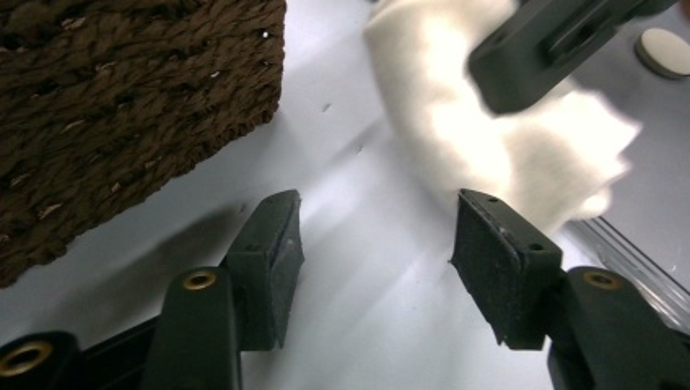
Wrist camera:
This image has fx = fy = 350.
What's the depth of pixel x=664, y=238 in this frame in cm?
14.8 cm.
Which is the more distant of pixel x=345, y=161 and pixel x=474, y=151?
Pixel x=345, y=161.
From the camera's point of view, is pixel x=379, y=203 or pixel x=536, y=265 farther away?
Pixel x=379, y=203.
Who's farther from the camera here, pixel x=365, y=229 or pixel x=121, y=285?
Pixel x=365, y=229.
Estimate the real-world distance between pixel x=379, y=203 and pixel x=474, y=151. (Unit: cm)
4.0 cm.
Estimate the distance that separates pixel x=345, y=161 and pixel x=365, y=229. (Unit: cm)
2.8 cm.
